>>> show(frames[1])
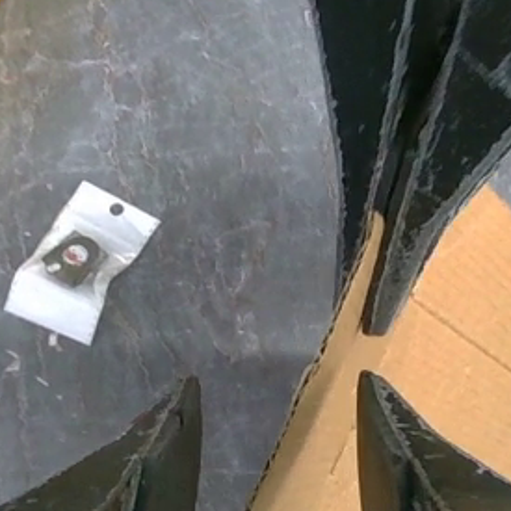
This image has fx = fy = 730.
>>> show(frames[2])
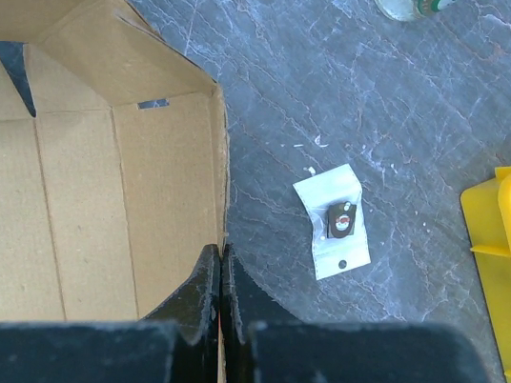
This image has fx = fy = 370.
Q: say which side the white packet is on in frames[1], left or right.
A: left
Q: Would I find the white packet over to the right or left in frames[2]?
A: right
